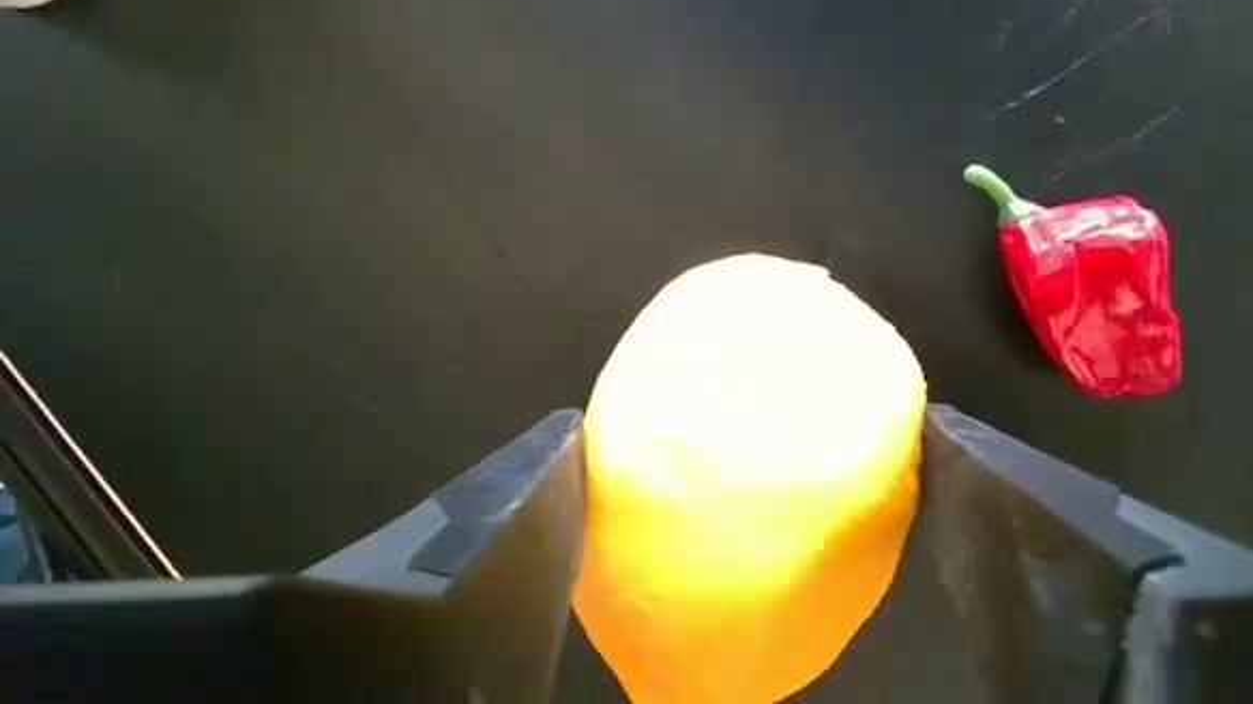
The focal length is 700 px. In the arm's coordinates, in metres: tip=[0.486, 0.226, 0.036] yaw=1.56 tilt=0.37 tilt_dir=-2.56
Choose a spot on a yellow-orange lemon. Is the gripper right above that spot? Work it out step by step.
Yellow-orange lemon: pixel (752, 466)
Where the gripper would land: (767, 436)
Error right in the image ~ 0.000 m
Error up in the image ~ 0.000 m
Image right, in the arm's axes = (cos(yaw), sin(yaw)) = (cos(1.56), sin(1.56)) = (0.011, 1.000)
Image up, in the arm's axes = (-sin(yaw), cos(yaw)) = (-1.000, 0.011)
Move = error right * image right + error up * image up = 0.000 * (0.011, 1.000) + 0.000 * (-1.000, 0.011) = (0.000, 0.000) m
New position = tip + move = (0.486, 0.226) + (0.000, 0.000) = (0.486, 0.226) m
Distance to move = sqrt(0.000**2 + 0.000**2) = 0.000 m
Lined up (within 0.02 m)? 0.000 < 0.02, so yes
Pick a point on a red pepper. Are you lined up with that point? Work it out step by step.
Red pepper: pixel (1099, 290)
Where the gripper would land: (767, 436)
Error right in the image ~ 0.051 m
Error up in the image ~ 0.024 m
Image right, in the arm's axes = (cos(yaw), sin(yaw)) = (cos(1.56), sin(1.56)) = (0.011, 1.000)
Image up, in the arm's axes = (-sin(yaw), cos(yaw)) = (-1.000, 0.011)
Move = error right * image right + error up * image up = 0.051 * (0.011, 1.000) + 0.024 * (-1.000, 0.011) = (-0.023, 0.051) m
New position = tip + move = (0.486, 0.226) + (-0.023, 0.051) = (0.463, 0.277) m
Distance to move = sqrt((-0.023)**2 + 0.051**2) = 0.056 m
Lined up (within 0.02 m)? 0.056 >= 0.02, so no
